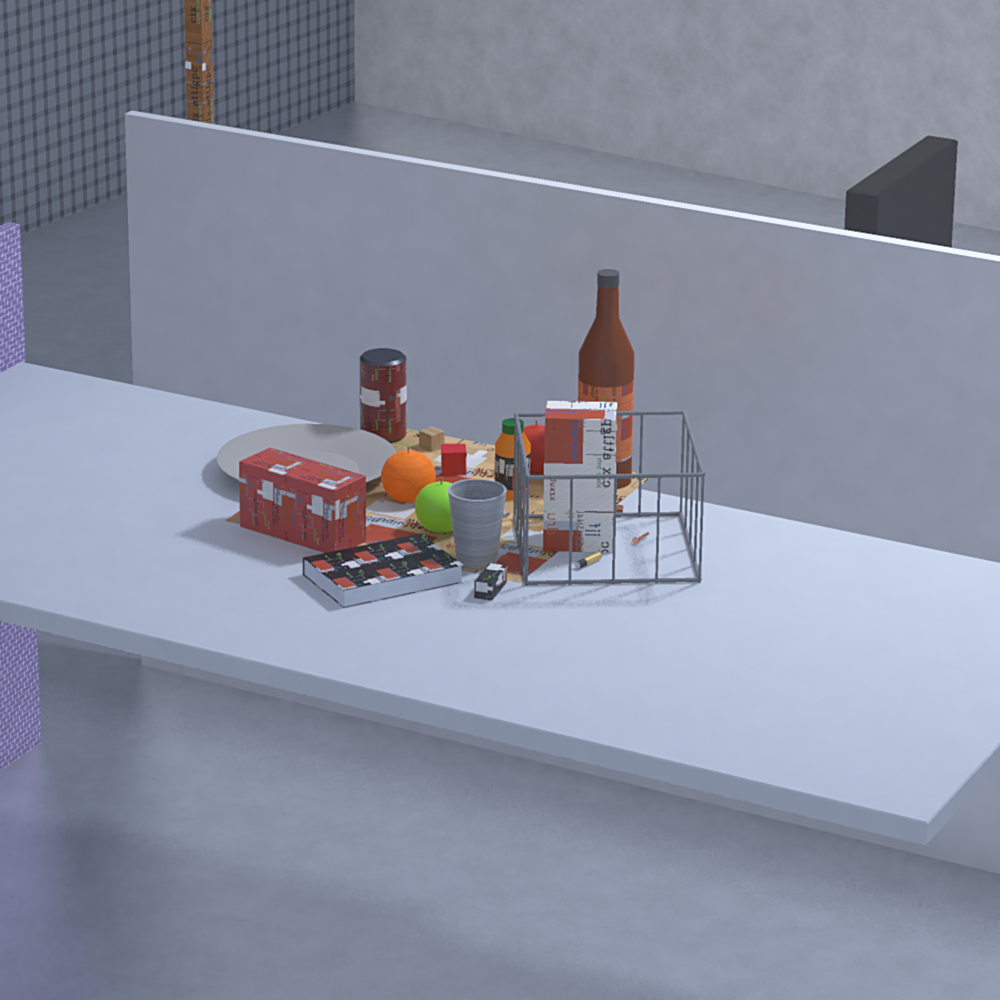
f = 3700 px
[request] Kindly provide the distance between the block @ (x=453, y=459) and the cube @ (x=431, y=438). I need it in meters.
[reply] 0.09 m
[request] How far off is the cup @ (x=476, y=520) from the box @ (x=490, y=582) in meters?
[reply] 0.10 m
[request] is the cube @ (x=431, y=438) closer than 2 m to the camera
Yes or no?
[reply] no
